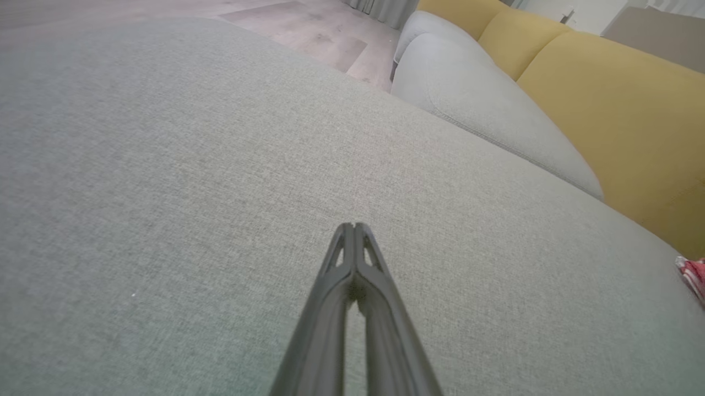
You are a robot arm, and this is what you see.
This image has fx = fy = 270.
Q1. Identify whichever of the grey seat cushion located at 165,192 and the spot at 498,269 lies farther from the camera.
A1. The spot at 498,269

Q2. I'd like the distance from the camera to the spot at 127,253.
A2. Approx. 0.13 meters

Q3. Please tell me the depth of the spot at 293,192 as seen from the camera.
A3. Approx. 0.19 meters

